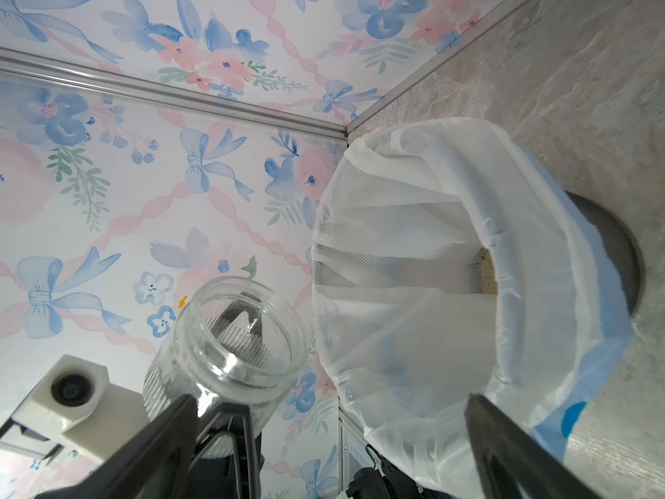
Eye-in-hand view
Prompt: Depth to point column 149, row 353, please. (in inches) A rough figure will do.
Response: 24

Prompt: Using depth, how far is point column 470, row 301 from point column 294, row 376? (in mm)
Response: 253

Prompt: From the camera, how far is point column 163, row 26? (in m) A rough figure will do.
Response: 0.48

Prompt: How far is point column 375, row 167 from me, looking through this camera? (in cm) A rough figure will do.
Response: 24

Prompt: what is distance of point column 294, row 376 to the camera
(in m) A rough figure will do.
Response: 0.16

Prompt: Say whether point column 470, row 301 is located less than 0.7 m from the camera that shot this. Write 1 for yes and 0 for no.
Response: 1

